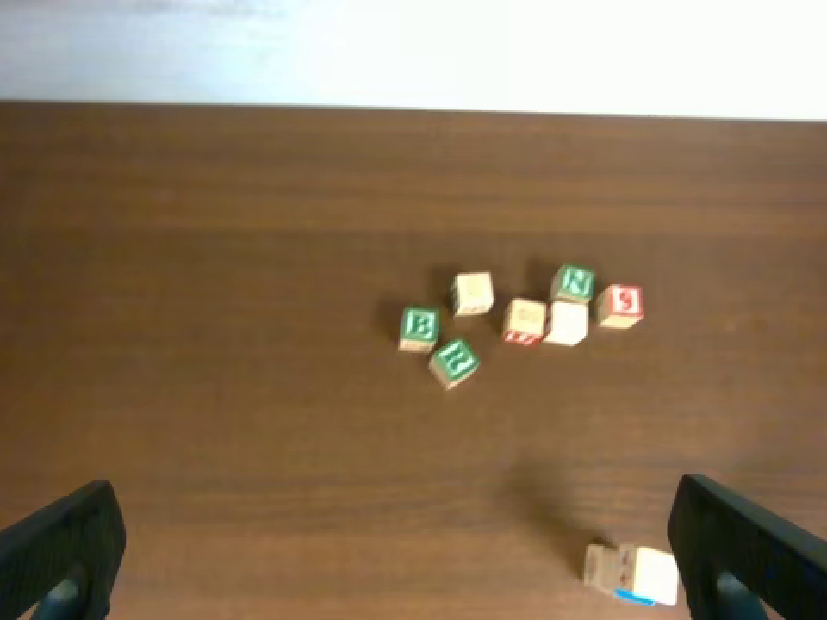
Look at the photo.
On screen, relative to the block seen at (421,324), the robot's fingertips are lower.
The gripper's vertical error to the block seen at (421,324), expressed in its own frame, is 152 mm down.
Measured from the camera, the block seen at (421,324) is 486 mm away.
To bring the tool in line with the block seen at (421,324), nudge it right.
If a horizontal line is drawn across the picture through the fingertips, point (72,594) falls below it.
